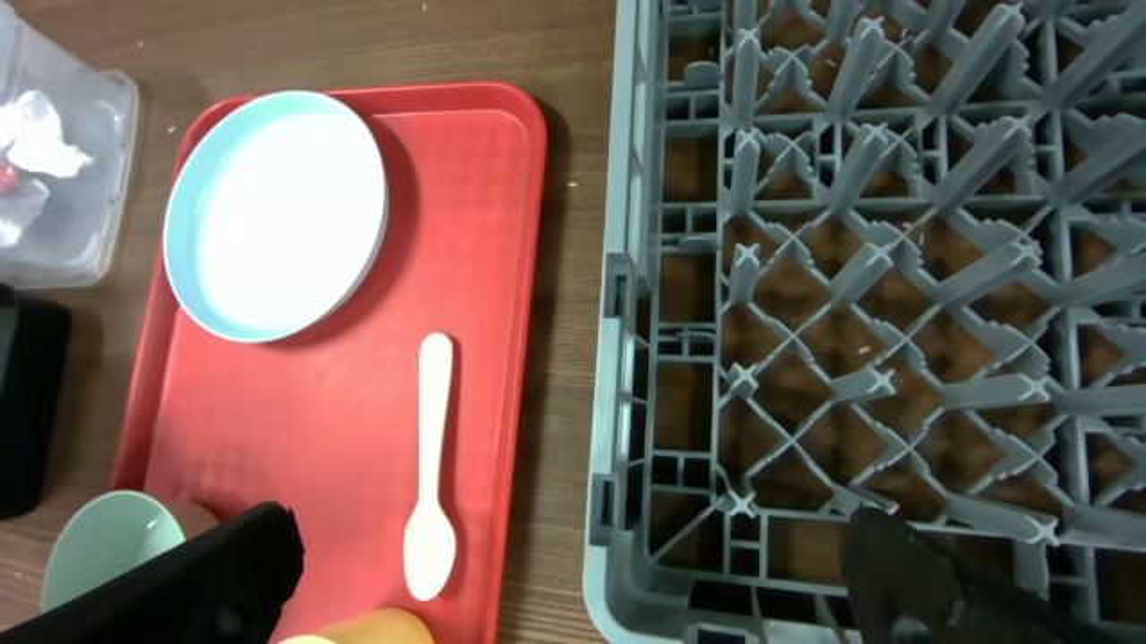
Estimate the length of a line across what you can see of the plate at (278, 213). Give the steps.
Real size ~ 18.5 cm
Edge pixels: (217, 336), (335, 101)
Apparent size = sqrt((335 - 217)**2 + (336 - 101)**2) = 263 px
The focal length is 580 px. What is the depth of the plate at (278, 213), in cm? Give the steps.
Depth = focal length * real size / apparent size = 580 * 18.5 / 263 = 40.8 cm
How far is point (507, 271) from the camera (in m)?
0.373
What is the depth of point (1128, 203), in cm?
28.4
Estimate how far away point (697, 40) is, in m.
0.363
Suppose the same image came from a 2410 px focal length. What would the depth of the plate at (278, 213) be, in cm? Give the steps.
Depth = focal length * real size / apparent size = 2410 * 18.5 / 263 = 169.5 cm
